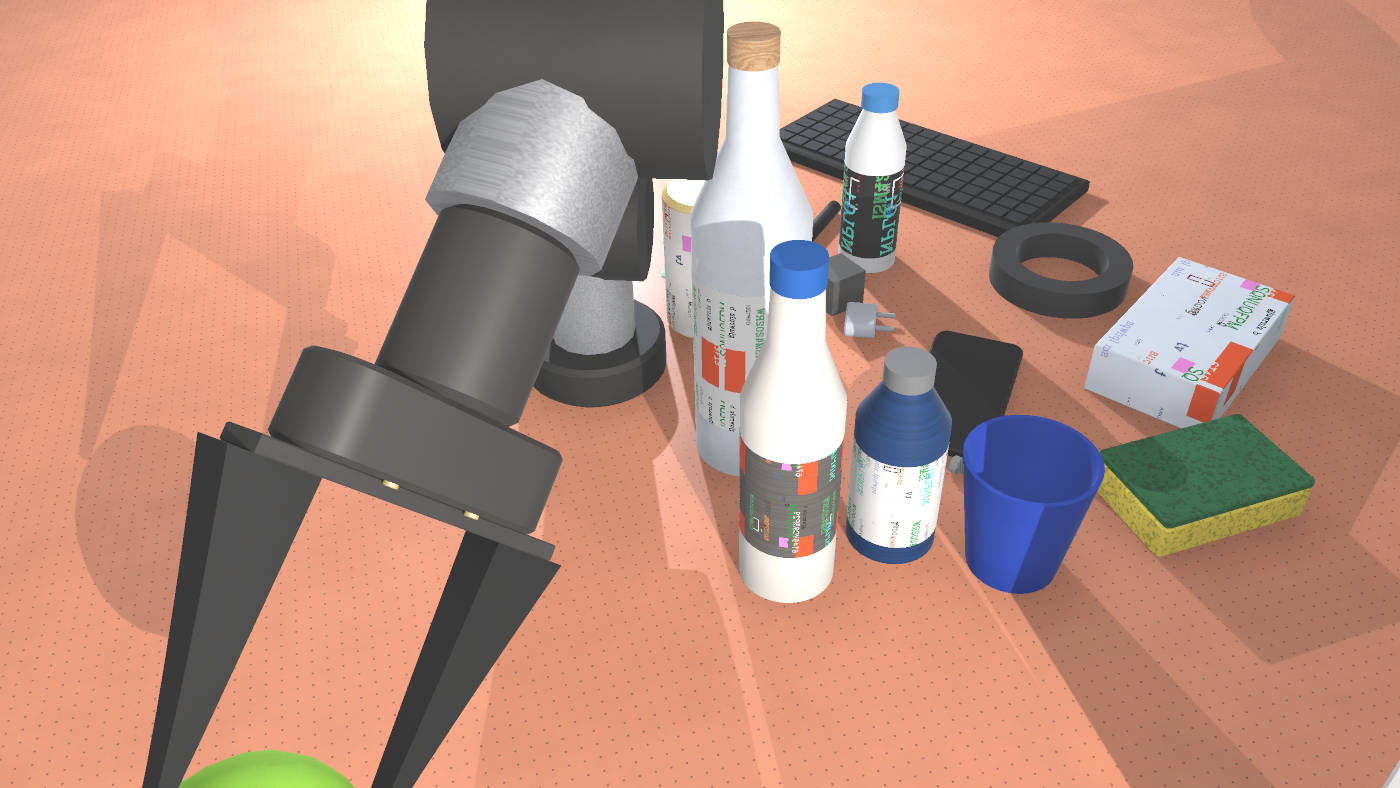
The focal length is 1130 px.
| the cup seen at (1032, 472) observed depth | 71.3 centimetres |
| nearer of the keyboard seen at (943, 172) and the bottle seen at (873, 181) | the bottle |
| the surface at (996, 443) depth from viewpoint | 70.3 centimetres |
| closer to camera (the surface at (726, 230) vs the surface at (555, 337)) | the surface at (726, 230) |
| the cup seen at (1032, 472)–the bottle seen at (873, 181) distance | 32.1 centimetres |
